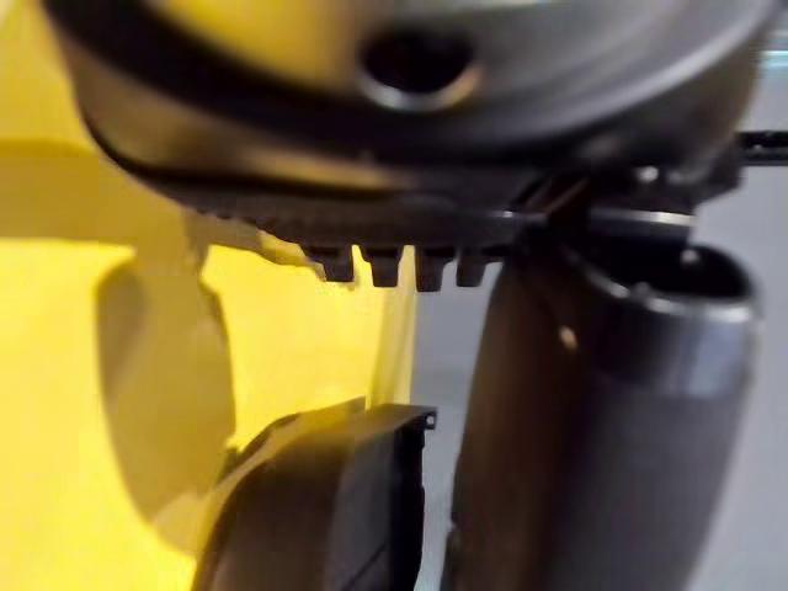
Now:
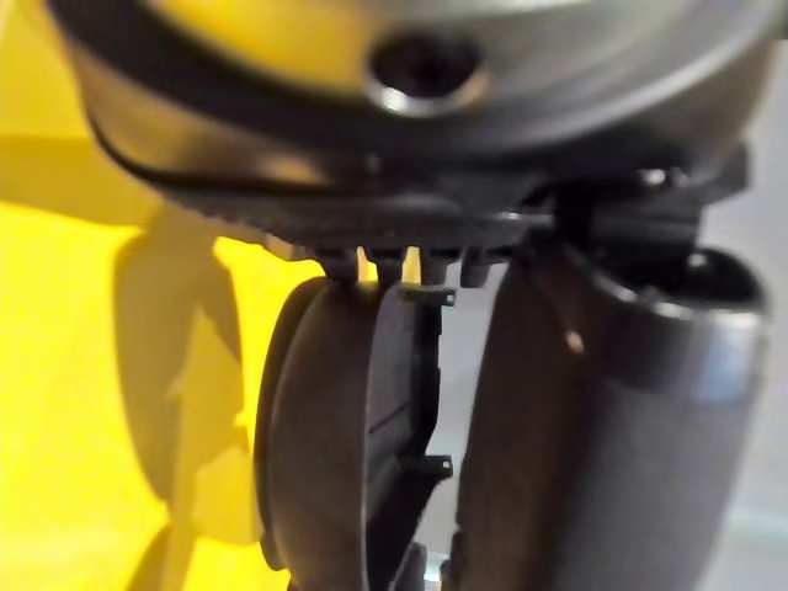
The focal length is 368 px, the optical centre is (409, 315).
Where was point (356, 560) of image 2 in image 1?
out of view
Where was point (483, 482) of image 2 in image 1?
on the gripper
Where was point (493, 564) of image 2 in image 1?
on the gripper
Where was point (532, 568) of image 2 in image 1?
on the gripper
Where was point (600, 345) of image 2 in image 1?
on the gripper
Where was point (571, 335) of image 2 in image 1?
on the gripper
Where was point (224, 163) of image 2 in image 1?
on the gripper
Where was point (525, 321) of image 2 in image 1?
on the gripper
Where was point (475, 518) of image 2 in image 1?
on the gripper
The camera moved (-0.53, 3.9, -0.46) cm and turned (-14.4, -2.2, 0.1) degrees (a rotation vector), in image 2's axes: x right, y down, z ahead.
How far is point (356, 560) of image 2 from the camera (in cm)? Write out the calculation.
Same point in image 1: out of view, so can't triangulate
Depth by eye ≈ 11.7 cm
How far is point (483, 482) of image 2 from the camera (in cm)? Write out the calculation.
Same point in image 1: it moves with the camera, so can't triangulate
Depth by eye ≈ 7.4 cm
